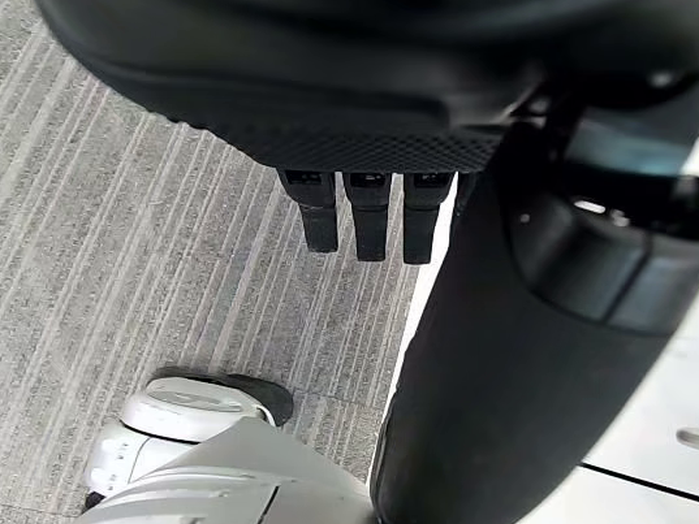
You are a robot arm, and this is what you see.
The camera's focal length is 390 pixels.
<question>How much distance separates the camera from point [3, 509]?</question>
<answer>Point [3, 509] sits about 19.5 inches away.</answer>
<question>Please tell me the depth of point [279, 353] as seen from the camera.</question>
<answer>24.2 inches from the camera.</answer>
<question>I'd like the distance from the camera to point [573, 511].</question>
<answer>Approximately 10.1 inches.</answer>
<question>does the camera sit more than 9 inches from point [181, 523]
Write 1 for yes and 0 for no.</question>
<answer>0</answer>
